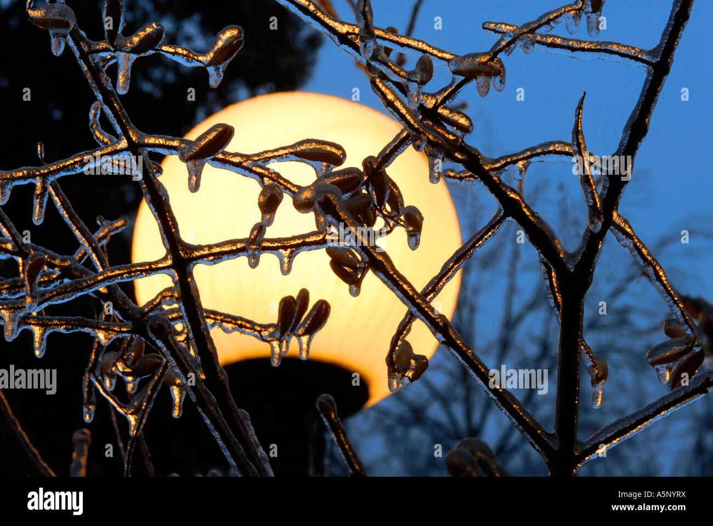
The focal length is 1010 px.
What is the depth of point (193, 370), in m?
0.310
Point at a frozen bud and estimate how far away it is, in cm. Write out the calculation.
Location: (320, 152)
Endpoints: (291, 148), (346, 156)
Size in the image = √((346 - 291)² + (156 - 148)²) = 56 px
Actual size ≈ 1.7 cm
Depth = focal length · actual size / size in the image = 1010 · 1.7 / 56 = 30.7 cm
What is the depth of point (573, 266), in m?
0.298
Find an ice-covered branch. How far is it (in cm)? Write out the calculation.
Location: (437, 324)
Endpoints: (320, 194), (550, 452)
Size in the image = √((550 - 320)² + (452 - 194)²) = 346 px
Actual size ≈ 10.1 cm
Depth = focal length · actual size / size in the image = 1010 · 10.1 / 346 = 29.5 cm
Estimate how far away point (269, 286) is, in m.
0.442
